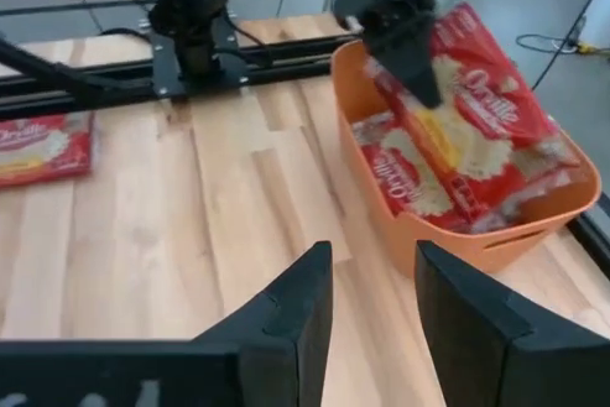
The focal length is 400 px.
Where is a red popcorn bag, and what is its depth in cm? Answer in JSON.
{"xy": [486, 139], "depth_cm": 36.6}
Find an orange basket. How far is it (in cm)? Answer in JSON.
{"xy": [489, 250], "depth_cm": 34.1}
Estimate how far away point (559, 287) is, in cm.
41.1
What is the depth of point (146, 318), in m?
0.358
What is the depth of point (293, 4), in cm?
162.6
